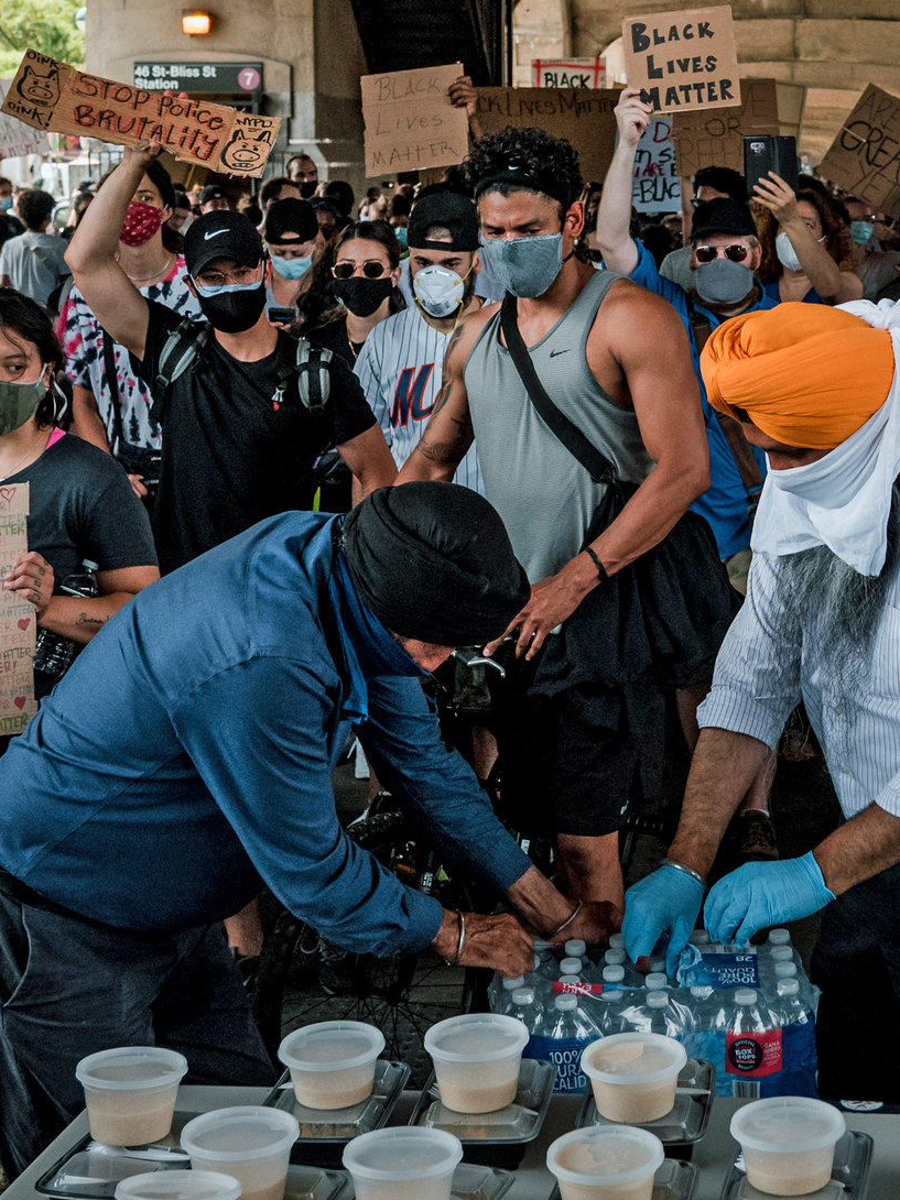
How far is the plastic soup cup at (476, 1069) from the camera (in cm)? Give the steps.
Endpoints: (424, 1038), (529, 1038)
Physical size ≈ 13.7 cm
Size in the image = 529 - 424 = 105 px
Focal length ≈ 1850 px
Distance from the camera = focal length · physical size / size in the image = 1850 · 13.7 / 105 = 241.4 cm
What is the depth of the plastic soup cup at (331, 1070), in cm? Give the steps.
Endpoints: (279, 1049), (383, 1048)
Physical size ≈ 13.8 cm
Size in the image = √((383 - 279)² + (1049 - 1048)²) = 104 px
Distance from the camera = focal length · physical size / size in the image = 1850 · 13.8 / 104 = 245.5 cm
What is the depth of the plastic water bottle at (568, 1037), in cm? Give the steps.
Endpoints: (565, 992), (565, 1093)
Physical size ≈ 17.1 cm
Size in the image = 1093 - 992 = 101 px
Distance from the camera = focal length · physical size / size in the image = 1850 · 17.1 / 101 = 313.2 cm
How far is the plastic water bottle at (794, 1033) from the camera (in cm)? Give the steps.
Endpoints: (790, 976), (790, 1094)
Physical size ≈ 20.2 cm
Size in the image = 1094 - 976 = 118 px
Distance from the camera = focal length · physical size / size in the image = 1850 · 20.2 / 118 = 316.7 cm
